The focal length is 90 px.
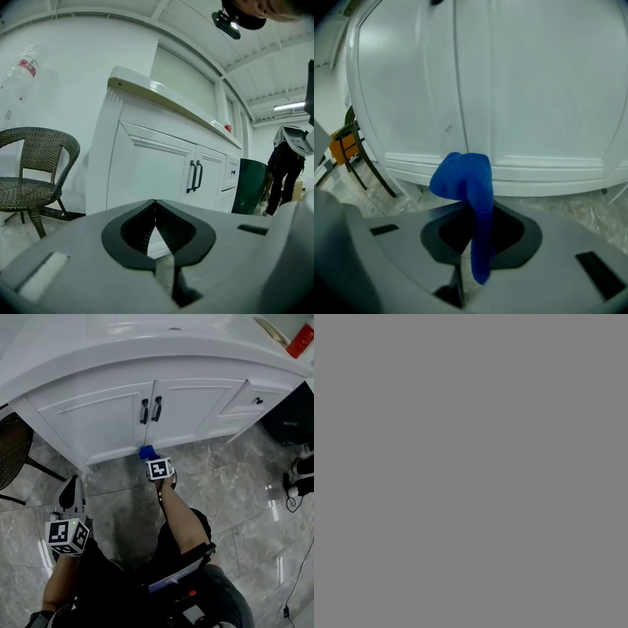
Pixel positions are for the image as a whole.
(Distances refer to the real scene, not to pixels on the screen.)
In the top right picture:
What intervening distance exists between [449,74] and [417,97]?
5.4 centimetres

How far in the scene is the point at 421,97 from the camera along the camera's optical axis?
3.95 inches

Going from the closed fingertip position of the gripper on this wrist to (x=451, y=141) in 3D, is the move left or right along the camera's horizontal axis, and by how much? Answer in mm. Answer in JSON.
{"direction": "left", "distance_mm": 37}

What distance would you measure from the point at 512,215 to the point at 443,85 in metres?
0.143

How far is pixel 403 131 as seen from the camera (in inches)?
5.69

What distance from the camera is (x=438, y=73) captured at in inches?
3.08

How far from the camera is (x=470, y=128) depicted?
0.366ft

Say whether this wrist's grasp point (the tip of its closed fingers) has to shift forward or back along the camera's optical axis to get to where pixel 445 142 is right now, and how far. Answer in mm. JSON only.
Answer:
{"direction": "forward", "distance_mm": 27}

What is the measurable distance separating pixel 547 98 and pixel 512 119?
0.044m

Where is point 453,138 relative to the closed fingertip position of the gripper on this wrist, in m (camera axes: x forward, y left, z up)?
(0.019, 0.032, 0.076)

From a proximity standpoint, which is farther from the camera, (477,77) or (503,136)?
(503,136)

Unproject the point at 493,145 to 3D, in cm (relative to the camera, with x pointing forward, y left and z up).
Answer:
(11.7, -3.0, 1.5)

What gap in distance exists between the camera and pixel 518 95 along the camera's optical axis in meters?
0.073

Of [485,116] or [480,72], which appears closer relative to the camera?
[480,72]

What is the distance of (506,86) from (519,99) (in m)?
0.019

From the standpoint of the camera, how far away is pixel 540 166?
0.359 ft

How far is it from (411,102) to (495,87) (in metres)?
0.111

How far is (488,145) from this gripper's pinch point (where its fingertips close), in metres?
0.068

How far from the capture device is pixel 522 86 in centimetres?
6.7

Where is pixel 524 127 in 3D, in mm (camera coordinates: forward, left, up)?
(91, -60, 34)

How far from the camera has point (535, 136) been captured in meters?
0.093

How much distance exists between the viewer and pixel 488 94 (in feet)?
0.268

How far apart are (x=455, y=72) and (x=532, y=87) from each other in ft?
0.260

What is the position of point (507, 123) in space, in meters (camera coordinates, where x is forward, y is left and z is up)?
(0.095, -0.041, 0.038)
